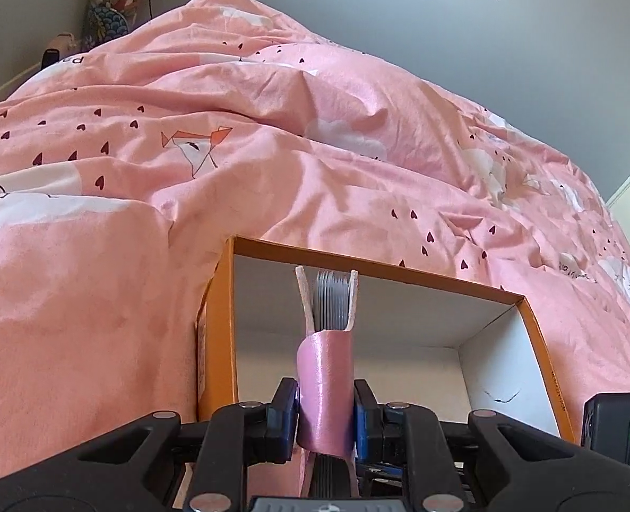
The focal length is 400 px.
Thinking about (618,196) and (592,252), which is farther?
(618,196)

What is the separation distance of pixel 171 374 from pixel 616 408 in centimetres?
27.8

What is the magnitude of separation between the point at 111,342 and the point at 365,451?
17.5 cm

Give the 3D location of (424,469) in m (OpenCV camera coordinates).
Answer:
(0.021, 0.041, 0.066)

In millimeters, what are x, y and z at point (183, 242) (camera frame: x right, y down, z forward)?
(-116, -13, 336)

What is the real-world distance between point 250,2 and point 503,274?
0.932 metres

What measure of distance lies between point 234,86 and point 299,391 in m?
0.528

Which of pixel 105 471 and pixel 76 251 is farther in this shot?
pixel 76 251

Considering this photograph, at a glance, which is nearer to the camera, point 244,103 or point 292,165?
point 292,165

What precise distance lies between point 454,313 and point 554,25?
6.531ft

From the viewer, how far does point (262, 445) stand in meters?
0.093

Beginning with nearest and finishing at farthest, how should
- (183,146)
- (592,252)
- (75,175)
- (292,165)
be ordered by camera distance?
(75,175) < (183,146) < (292,165) < (592,252)

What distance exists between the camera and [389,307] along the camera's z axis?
13.04 inches

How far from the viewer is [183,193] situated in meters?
0.352

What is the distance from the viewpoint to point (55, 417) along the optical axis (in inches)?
5.60

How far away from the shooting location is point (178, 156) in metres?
0.407

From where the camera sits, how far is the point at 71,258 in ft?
0.685

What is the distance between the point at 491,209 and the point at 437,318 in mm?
305

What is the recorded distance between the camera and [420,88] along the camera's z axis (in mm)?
653

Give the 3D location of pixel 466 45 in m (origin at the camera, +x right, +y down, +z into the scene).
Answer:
(0.728, -1.058, 1.659)

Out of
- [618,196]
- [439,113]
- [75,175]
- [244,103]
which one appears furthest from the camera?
[618,196]

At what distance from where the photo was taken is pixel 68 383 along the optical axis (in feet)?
0.530

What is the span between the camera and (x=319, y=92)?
58.7cm
